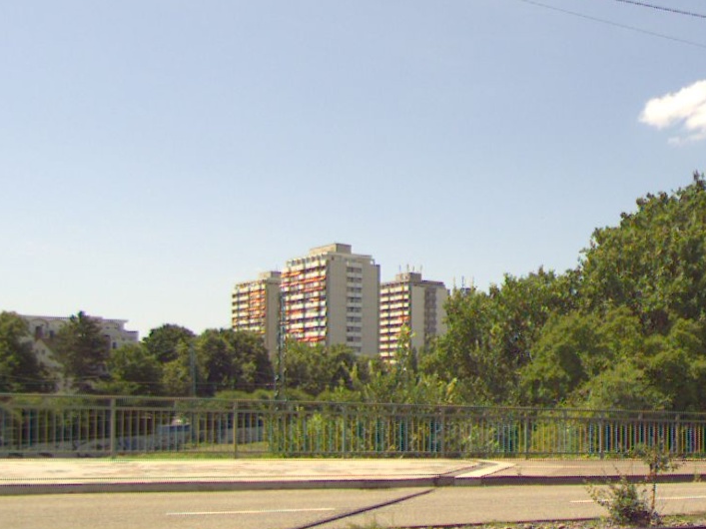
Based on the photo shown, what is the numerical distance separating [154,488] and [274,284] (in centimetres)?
5439

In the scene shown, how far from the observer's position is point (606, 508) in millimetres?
10619

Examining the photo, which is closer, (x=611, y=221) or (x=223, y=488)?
(x=223, y=488)

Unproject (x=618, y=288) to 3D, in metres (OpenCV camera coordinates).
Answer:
(8.29, 0.68, 30.06)

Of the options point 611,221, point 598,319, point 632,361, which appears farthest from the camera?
point 611,221

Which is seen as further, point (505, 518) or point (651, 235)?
point (651, 235)

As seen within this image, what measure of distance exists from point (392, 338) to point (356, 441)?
279 centimetres

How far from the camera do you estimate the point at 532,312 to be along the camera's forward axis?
3448 cm

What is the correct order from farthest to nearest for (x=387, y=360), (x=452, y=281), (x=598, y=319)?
(x=452, y=281) > (x=598, y=319) > (x=387, y=360)

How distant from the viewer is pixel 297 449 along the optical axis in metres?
20.9

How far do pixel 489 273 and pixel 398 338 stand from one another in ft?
38.9

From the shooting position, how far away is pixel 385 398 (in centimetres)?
2295

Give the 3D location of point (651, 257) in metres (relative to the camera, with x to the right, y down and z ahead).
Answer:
(9.30, -0.27, 29.91)

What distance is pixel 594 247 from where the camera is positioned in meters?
30.8

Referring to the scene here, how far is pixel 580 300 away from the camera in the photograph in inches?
1244

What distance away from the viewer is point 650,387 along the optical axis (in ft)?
85.9

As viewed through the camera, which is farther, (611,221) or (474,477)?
(611,221)

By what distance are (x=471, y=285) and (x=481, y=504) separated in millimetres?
22935

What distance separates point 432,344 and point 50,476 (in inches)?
841

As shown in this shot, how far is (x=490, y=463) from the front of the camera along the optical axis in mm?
17988

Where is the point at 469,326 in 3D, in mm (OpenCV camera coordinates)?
(4101, 2059, 34066)

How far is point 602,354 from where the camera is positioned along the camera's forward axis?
86.7 ft

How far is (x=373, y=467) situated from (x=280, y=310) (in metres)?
51.7
